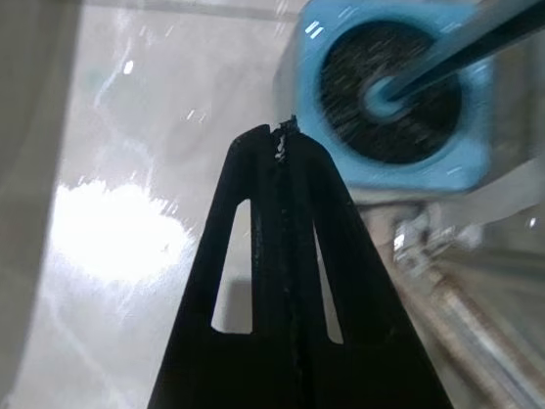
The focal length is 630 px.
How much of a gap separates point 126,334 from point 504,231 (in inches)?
10.96

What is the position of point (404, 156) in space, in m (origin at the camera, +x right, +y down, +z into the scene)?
(0.070, -0.027, 0.348)

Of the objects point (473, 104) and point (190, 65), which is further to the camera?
point (190, 65)

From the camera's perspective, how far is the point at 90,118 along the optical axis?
47.7cm

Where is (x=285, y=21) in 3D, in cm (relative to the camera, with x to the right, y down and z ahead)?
(1.0, -14.6, 50.1)

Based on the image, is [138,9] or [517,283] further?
[138,9]

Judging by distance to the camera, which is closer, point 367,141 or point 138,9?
point 367,141

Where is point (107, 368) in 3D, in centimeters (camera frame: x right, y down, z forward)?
(-12.6, 12.5, 47.7)

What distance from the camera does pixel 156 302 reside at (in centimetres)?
48.4

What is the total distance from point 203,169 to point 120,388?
17.9cm

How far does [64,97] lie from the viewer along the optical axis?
0.47 meters

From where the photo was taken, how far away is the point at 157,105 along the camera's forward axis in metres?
0.48

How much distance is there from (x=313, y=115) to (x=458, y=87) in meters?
0.08

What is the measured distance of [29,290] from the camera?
471 millimetres

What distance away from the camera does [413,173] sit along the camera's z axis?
1.149 ft

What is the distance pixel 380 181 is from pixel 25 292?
0.939 feet

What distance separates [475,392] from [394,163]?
10.49 inches

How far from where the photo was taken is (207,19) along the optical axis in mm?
489

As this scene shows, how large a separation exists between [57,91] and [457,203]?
302mm

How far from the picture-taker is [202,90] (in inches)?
19.22

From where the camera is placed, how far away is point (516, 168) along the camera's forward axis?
0.35 meters
